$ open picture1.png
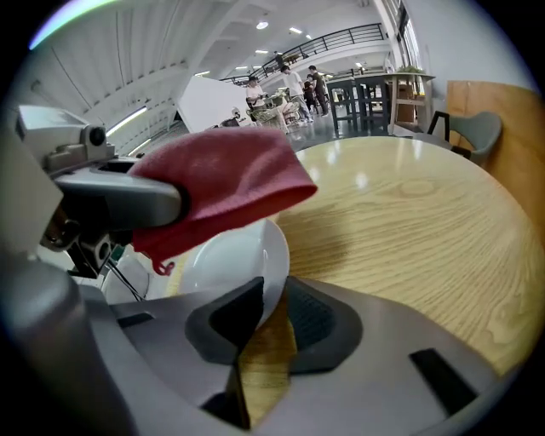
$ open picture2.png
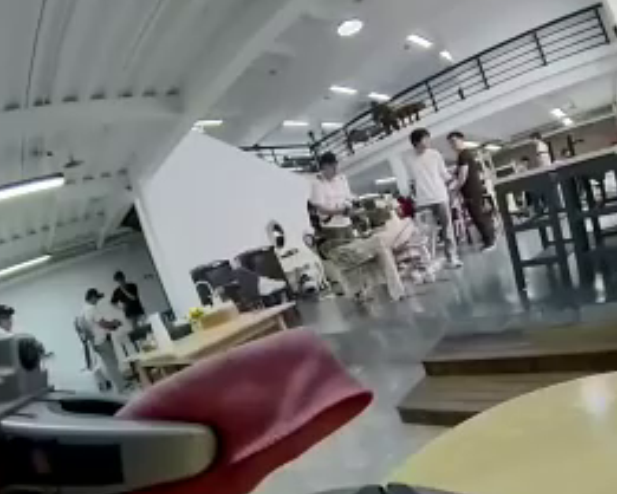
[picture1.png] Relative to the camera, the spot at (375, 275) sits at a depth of 8 centimetres.
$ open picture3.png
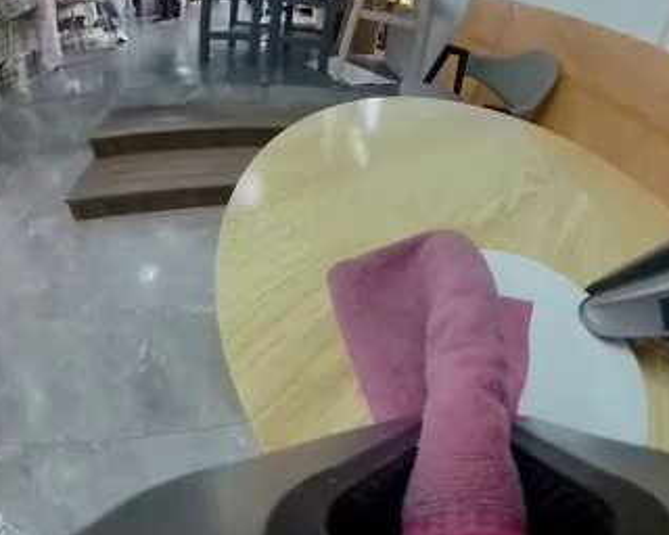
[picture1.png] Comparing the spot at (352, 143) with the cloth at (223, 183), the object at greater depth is the spot at (352, 143).
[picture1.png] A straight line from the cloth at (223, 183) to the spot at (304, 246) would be 10 centimetres long.
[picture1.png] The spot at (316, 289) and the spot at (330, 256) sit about 6 centimetres from each other.
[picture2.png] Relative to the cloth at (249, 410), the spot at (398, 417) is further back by 154 centimetres.
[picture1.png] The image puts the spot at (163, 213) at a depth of 8 centimetres.
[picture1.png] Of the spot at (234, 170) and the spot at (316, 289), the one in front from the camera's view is the spot at (316, 289).
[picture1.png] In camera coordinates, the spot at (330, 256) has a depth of 11 centimetres.
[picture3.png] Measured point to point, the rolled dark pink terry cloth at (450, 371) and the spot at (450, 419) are 2 centimetres apart.
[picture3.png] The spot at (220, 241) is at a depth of 20 centimetres.
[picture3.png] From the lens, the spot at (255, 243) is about 20 centimetres away.
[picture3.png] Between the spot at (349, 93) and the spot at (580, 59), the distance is 129 centimetres.
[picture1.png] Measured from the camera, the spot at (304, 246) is 13 centimetres away.
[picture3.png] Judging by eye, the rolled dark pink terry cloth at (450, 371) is 9 centimetres from the camera.
